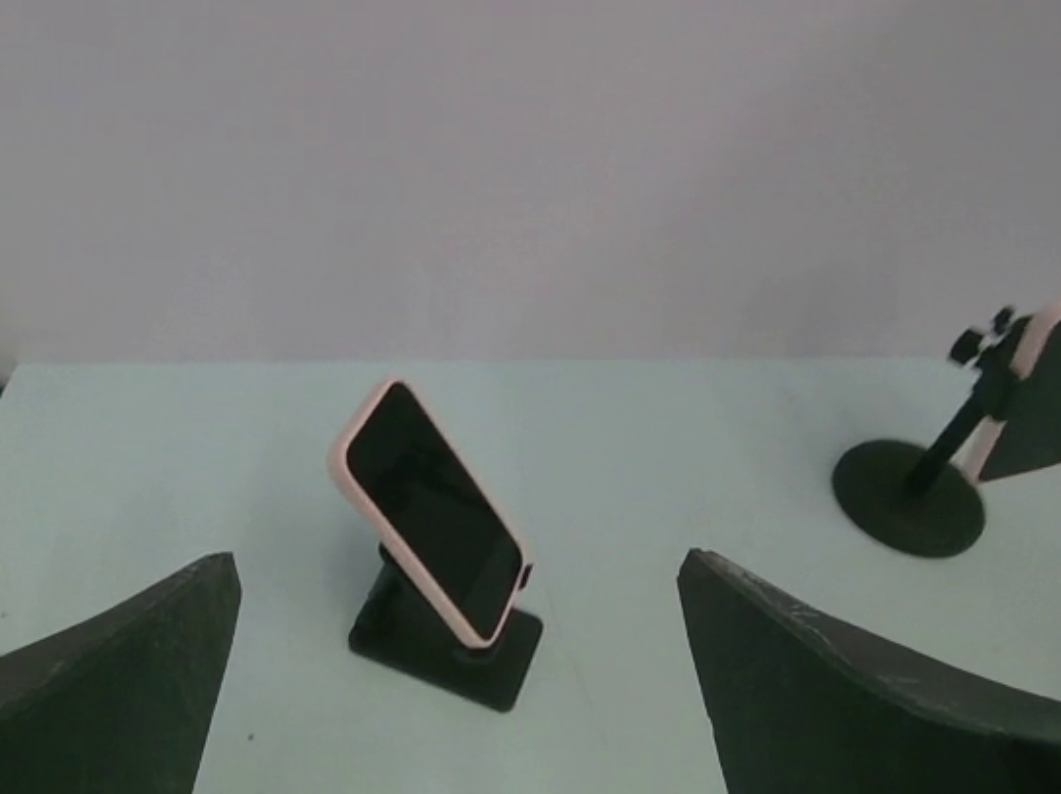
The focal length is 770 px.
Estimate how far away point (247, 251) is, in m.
0.587
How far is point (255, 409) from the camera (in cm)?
63.0
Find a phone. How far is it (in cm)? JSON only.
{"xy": [396, 464], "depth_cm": 39.1}
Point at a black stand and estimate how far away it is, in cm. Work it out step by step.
Position in the image: (402, 634)
Endpoints: (366, 600), (526, 667)
Apparent span = sqrt((526 - 366)**2 + (667 - 600)**2) = 173 px
Actual span ~ 11.1 cm
Depth = focal length * actual span / apparent span = 770 * 11.1 / 173 = 49.4 cm
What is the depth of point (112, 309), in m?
0.616
